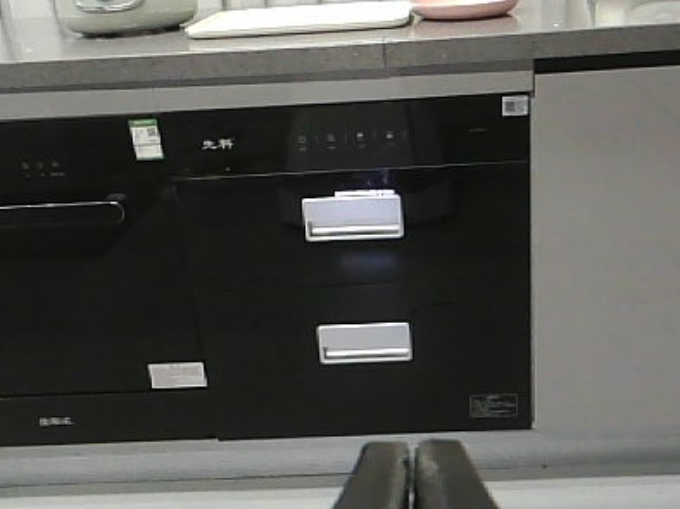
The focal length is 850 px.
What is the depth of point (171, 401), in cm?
158.2
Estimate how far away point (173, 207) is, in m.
1.415
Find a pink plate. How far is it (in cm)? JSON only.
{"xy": [432, 7], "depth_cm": 142.4}
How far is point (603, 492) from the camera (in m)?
1.568
